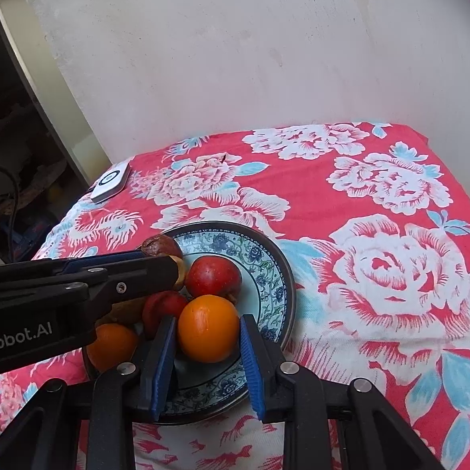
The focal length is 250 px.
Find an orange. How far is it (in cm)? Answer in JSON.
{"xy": [208, 322], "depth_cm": 10.8}
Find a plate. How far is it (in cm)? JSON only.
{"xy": [210, 389], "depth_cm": 11.5}
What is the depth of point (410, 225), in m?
0.141
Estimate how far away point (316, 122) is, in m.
0.302
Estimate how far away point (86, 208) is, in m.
0.363
